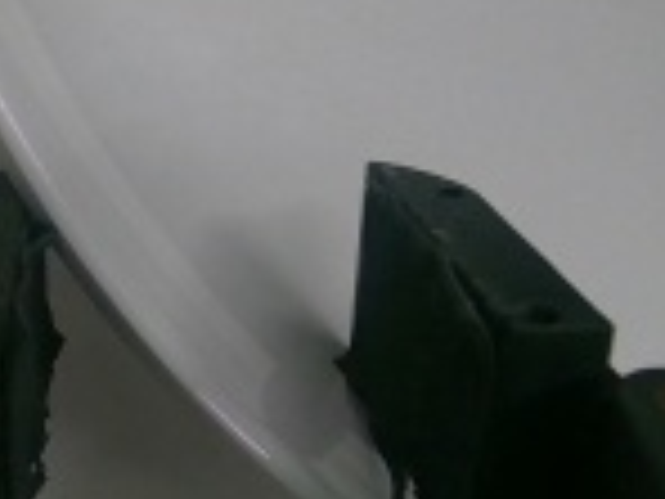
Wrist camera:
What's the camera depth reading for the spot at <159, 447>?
Approximately 140 mm.
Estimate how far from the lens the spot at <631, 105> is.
Estimated at 189 mm.
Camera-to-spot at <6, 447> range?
72 mm or so.
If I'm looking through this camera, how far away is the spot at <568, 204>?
Close to 167 mm.
